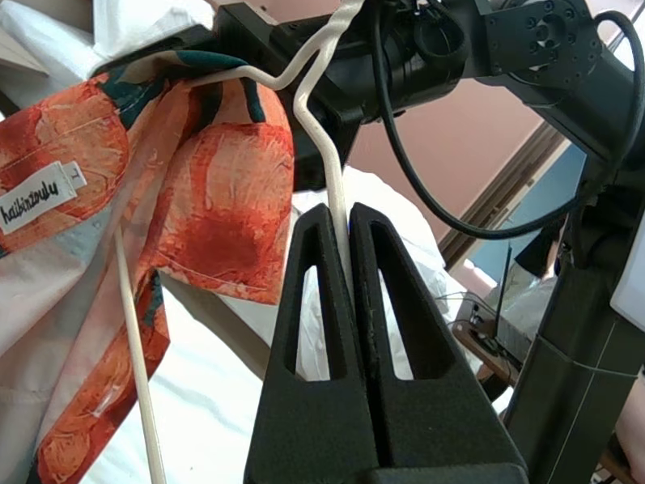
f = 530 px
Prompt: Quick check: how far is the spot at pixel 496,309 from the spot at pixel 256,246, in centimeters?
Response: 135.6 cm

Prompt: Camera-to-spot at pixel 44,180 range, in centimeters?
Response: 18.5 cm

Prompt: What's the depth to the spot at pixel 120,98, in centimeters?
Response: 19.5 cm

